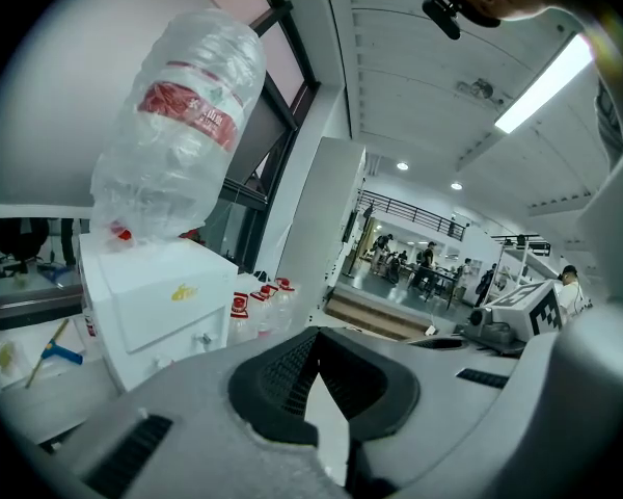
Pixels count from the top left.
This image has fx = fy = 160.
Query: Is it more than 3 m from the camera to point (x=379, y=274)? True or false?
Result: true
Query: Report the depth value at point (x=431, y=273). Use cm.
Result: 395 cm
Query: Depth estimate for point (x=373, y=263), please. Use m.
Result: 4.97 m
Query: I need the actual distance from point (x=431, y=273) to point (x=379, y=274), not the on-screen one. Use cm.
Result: 160 cm
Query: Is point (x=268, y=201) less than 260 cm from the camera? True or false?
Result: true
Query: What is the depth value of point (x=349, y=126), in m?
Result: 2.10 m
